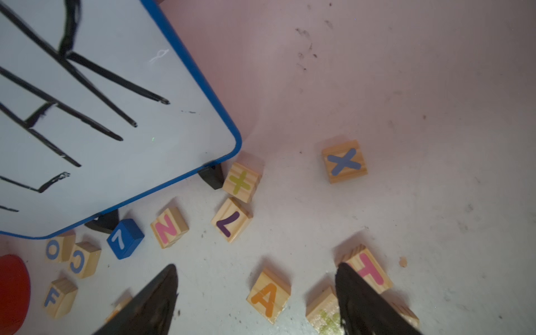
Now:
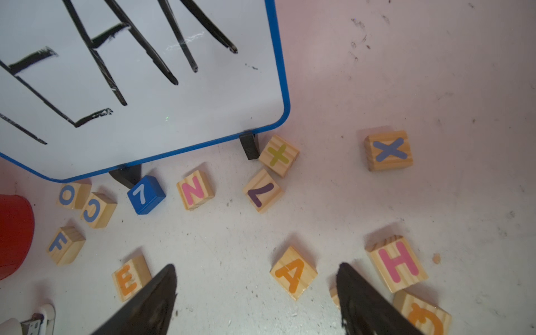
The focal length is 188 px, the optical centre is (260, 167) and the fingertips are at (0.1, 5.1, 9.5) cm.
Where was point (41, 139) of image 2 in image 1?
[11, 208]
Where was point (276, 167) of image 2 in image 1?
[239, 195]
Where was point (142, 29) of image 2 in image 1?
[69, 103]
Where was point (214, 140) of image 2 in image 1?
[177, 177]
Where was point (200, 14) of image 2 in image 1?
[121, 80]
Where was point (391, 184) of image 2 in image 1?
[352, 193]
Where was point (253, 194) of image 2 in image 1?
[222, 225]
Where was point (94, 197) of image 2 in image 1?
[77, 248]
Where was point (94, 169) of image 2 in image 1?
[71, 223]
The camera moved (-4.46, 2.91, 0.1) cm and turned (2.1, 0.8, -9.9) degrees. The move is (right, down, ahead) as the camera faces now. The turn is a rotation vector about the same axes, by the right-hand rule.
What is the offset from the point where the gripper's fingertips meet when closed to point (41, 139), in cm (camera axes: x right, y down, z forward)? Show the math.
Same point in image 1: (11, 208)
Lens distortion: small
With the camera's turn undone = (11, 208) rotated by (-2.1, -0.8, 9.9) degrees = (-2, 171)
Parallax in x = -2 - 41 = -43 px
Pixels from centre = -2 - 260 = -262 px
Depth = (focal length × move right - pixels from centre × move ahead) / parallax = (188 × (-4.46) - (-262) × 0.1) / (-43) = (-838.48 - (-26.2)) / (-43) = -812.28 / (-43) = 18.9 cm
Right of the camera ≈ -22.2 cm
Down from the camera ≈ -2.6 cm
From the fingertips = (right, down, depth) - fingertips = (-22.2, -2.6, 18.9) - (0.1, 5.1, 9.5) = (-22.3, -7.7, 9.4) cm
Between the fingers? no
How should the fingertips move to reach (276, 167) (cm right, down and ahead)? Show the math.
Same point in image 1: (239, 195)
Lens distortion: small
With the camera's turn undone = (239, 195) rotated by (-2.1, -0.8, 9.9) degrees = (231, 198)
Parallax in x = 231 - 276 = -45 px
Pixels from centre = 231 - 260 = -29 px
Depth = (focal length × move right - pixels from centre × move ahead) / parallax = (188 × (-4.46) - (-29) × 0.1) / (-45) = (-838.48 - (-2.9)) / (-45) = -835.58 / (-45) = 18.6 cm
Right of the camera = (x - centre x) × depth / focal length = (276 - 260) × 18.6 / 188 = 1.6 cm
Down from the camera = (y - centre y) × depth / focal length = (167 - 167) × 18.6 / 188 = 0.0 cm
From the fingertips = (right, down, depth) - fingertips = (1.6, 0.0, 18.6) - (0.1, 5.1, 9.5) = (1.5, -5.1, 9.1) cm
Between the fingers? no
